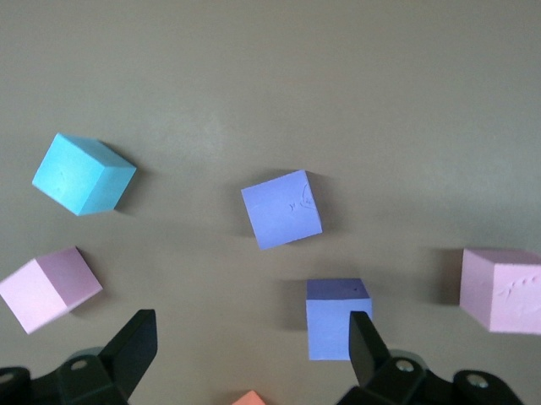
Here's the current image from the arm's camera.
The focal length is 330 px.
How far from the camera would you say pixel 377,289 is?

About 0.357 m from the camera.

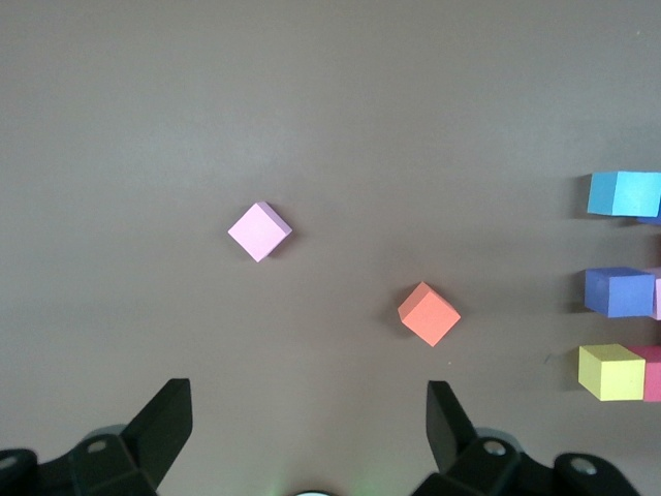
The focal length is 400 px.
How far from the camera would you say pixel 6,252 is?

About 0.657 m from the camera.

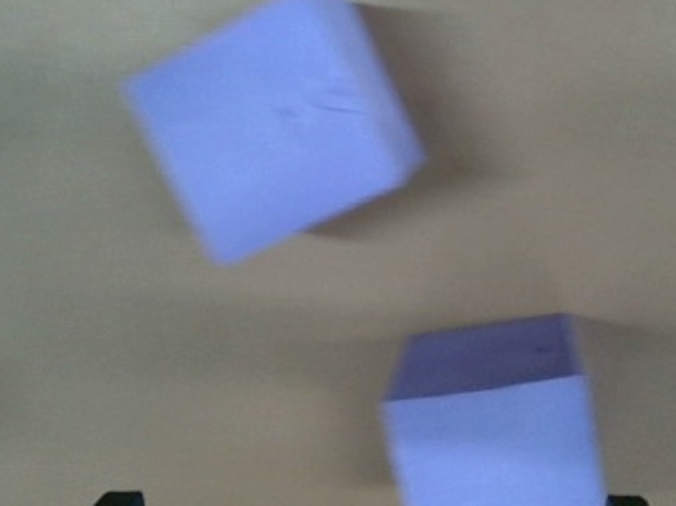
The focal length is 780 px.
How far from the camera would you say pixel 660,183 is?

About 0.257 m from the camera.

